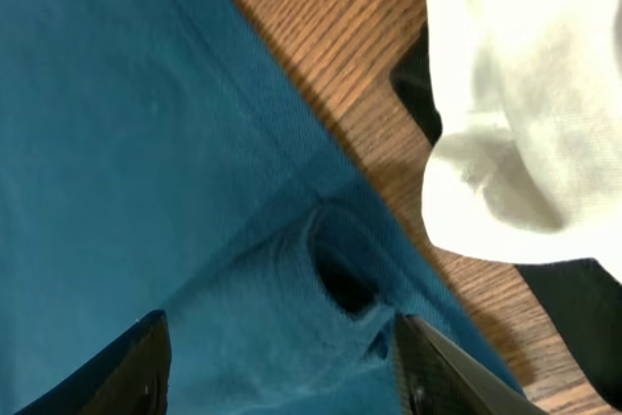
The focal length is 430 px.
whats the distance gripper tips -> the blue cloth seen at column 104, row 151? 5.8 in
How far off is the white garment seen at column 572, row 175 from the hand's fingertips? 2.7 in
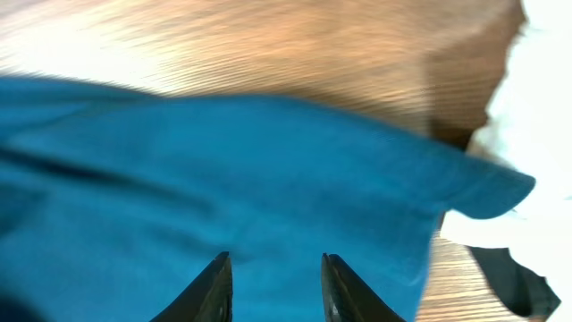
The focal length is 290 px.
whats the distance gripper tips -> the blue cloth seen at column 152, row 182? 5.9 in
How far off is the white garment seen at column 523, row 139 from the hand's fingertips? 6.6 in
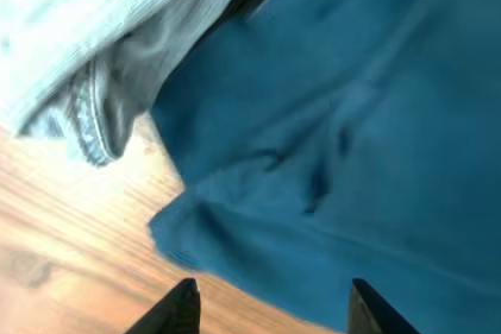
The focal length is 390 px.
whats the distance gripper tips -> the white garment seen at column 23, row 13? 5.0 in
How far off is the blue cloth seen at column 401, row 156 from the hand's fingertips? 6.1 in
